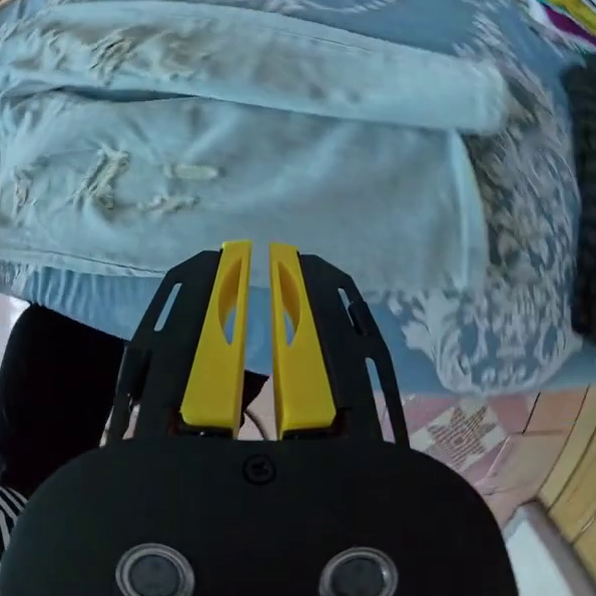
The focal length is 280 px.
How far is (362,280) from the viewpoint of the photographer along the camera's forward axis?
0.981 ft

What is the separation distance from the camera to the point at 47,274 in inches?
12.71

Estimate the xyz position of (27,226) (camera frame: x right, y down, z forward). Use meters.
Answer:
(-0.453, -0.103, 0.320)

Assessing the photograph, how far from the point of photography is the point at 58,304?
32.6 centimetres

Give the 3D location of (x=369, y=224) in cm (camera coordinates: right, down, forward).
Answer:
(7.8, -7.6, 29.1)

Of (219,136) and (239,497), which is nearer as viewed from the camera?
(239,497)

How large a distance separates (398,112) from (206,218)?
0.261 metres

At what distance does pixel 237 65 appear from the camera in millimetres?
278

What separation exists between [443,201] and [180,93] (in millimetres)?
361

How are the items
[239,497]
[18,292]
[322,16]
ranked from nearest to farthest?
[239,497] < [322,16] < [18,292]

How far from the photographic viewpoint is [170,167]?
0.292 metres

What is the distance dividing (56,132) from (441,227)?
58.0 centimetres

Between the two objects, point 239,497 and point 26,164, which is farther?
point 26,164

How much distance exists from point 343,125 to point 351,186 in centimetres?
7.6

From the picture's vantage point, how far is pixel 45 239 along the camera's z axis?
32.0 centimetres

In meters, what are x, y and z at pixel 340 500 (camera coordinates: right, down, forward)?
(0.009, 0.039, 0.047)

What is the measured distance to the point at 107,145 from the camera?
0.290 m

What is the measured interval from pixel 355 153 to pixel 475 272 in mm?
191

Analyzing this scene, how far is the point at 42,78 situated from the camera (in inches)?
11.47

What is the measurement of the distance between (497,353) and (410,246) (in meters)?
0.179

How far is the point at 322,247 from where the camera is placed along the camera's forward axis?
29.6 cm

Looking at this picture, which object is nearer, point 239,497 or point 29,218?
point 239,497

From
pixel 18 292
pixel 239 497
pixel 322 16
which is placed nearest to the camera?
pixel 239 497
